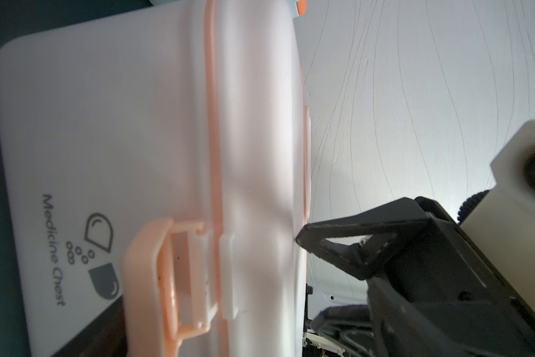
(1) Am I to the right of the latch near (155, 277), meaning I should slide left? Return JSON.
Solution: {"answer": true}
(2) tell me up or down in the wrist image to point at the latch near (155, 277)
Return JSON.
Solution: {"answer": "up"}
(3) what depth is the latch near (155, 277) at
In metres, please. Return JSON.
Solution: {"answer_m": 0.066}
